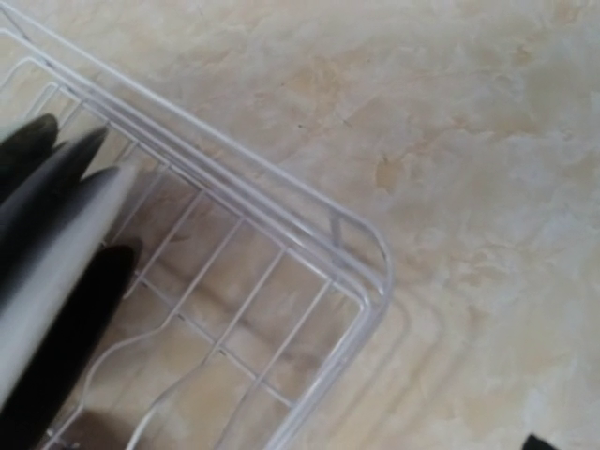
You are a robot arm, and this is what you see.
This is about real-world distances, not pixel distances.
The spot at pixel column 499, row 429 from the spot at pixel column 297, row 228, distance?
0.155 m
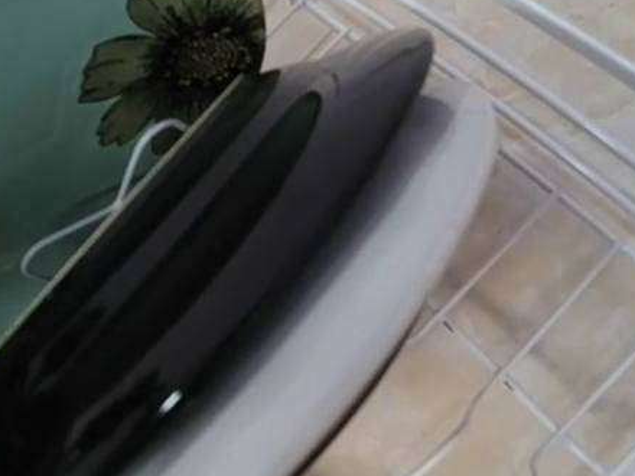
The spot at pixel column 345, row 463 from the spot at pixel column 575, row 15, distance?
0.213 m
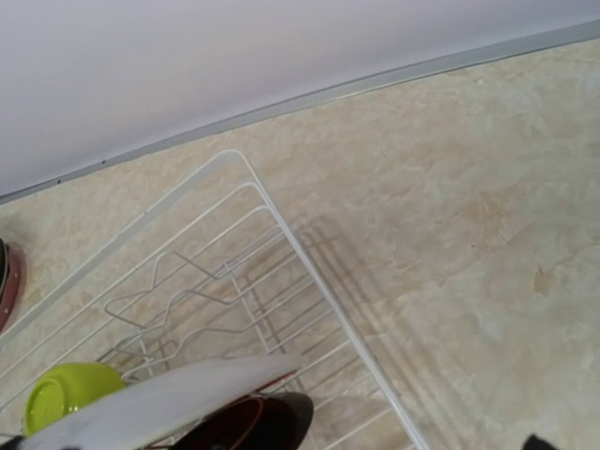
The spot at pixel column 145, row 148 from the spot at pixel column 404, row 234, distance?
0.403 m
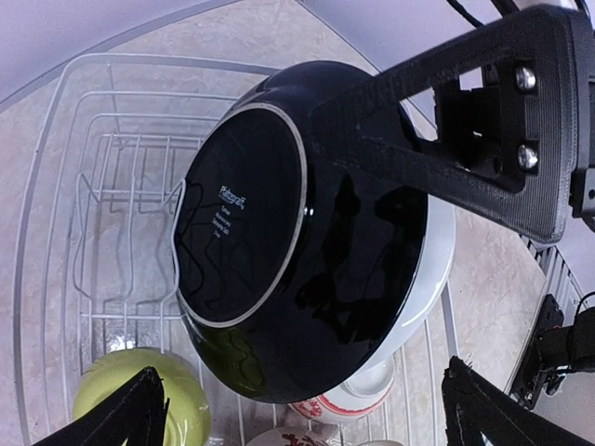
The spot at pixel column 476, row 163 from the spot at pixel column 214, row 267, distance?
0.147 m
